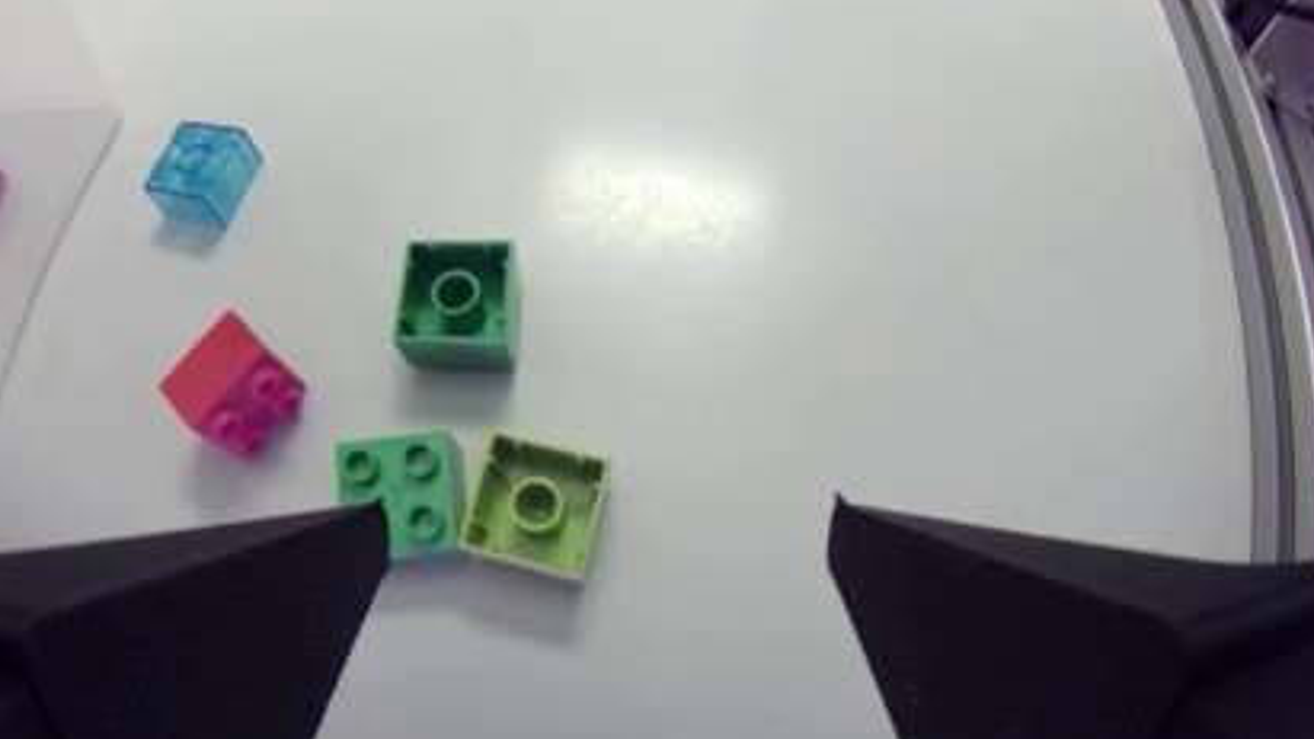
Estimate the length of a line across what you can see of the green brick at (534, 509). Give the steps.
Actual span ~ 3.1 cm
Endpoints: (520, 563), (552, 449)
Span in pixels = sqrt((552 - 520)**2 + (563 - 449)**2) = 118 px
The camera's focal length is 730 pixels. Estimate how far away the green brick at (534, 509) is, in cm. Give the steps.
Depth = focal length * actual span / span in pixels = 730 * 3.1 / 118 = 19.2 cm
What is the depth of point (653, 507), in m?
0.196
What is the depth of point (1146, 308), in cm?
22.1
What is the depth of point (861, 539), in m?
0.095
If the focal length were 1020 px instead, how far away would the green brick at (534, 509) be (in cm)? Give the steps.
Depth = focal length * actual span / span in pixels = 1020 * 3.1 / 118 = 26.8 cm
